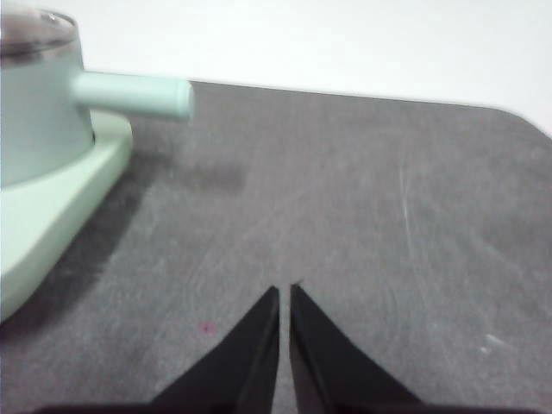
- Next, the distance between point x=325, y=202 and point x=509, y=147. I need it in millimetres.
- About 332 mm, straight-line.
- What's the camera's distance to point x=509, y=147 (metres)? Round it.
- Its depth is about 0.55 m.
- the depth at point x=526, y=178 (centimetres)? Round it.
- 48 cm from the camera.
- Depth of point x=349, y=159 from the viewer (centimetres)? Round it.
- About 48 cm.
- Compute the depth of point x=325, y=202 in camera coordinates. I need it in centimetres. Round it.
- Point x=325, y=202 sits about 39 cm away.
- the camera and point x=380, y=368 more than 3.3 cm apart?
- Yes.
